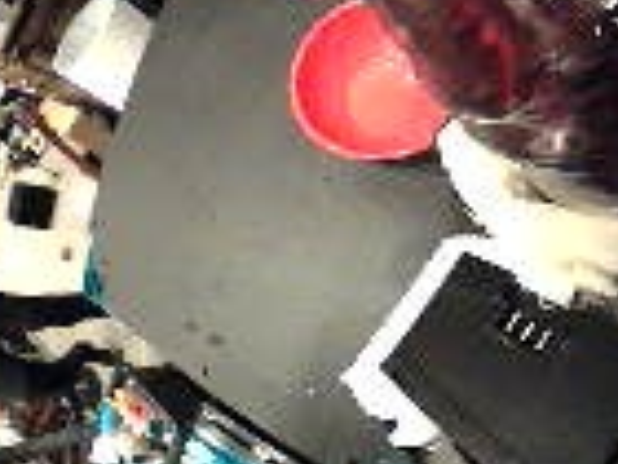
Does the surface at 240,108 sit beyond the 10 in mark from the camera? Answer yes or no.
Yes.

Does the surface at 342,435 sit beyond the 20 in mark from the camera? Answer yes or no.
No.

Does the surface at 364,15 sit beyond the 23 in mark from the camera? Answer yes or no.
No.

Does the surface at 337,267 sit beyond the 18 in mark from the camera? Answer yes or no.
No.

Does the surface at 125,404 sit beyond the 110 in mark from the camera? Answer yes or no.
No.

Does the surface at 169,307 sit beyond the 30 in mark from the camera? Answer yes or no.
No.

